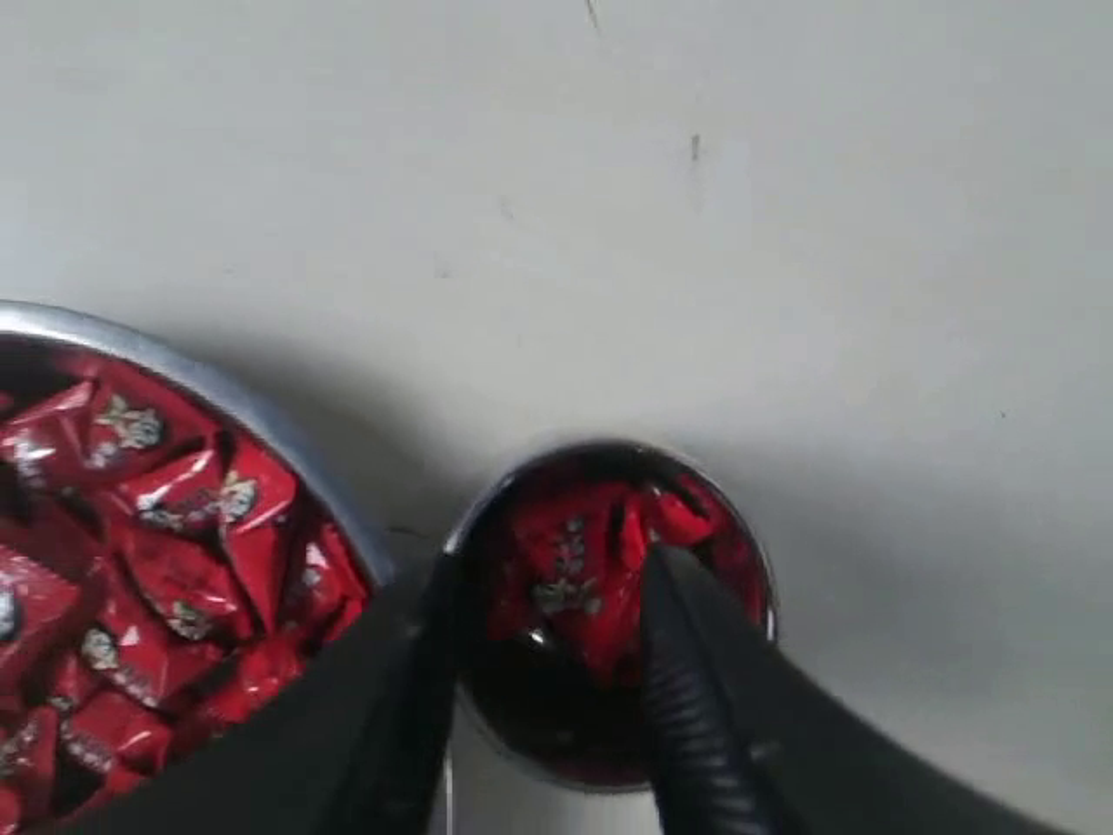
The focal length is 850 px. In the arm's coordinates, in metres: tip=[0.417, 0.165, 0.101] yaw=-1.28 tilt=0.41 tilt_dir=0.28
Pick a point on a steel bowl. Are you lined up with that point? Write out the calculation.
Steel bowl: pixel (40, 322)
Spot straight below the gripper: (544, 544)
Gap right in the picture ≈ -0.119 m
Gap up in the picture ≈ 0.049 m
Picture right, in the arm's axes = (cos(yaw), sin(yaw)) = (cos(-1.28), sin(-1.28)) = (0.287, -0.958)
Picture up, in the arm's axes = (-sin(yaw), cos(yaw)) = (0.958, 0.287)
Move = gap right · picture right + gap up · picture up = -0.119 · (0.287, -0.958) + 0.049 · (0.958, 0.287) = (0.013, 0.128) m
Target = tip + move = (0.417, 0.165) + (0.013, 0.128) = (0.430, 0.293) m
Distance to move = √(0.013² + 0.128²) = 0.129 m
Lined up (within 0.02 m)? 0.129 ≥ 0.02, so no
